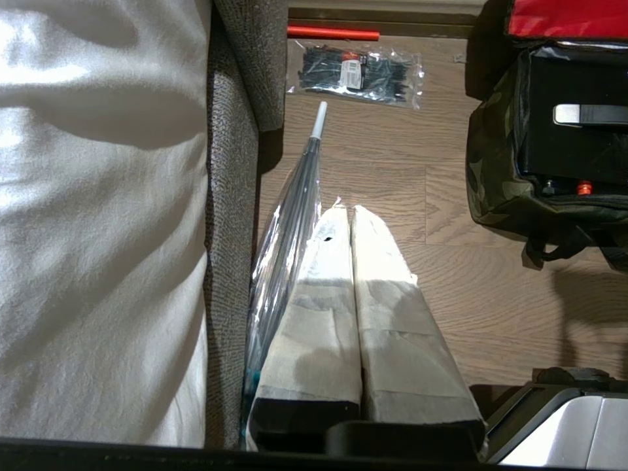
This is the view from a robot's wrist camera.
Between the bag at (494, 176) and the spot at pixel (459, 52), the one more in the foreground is the bag at (494, 176).
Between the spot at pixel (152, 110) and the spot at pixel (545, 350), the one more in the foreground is the spot at pixel (152, 110).
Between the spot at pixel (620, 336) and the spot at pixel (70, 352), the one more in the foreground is the spot at pixel (70, 352).
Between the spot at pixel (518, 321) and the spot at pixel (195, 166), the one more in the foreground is the spot at pixel (195, 166).
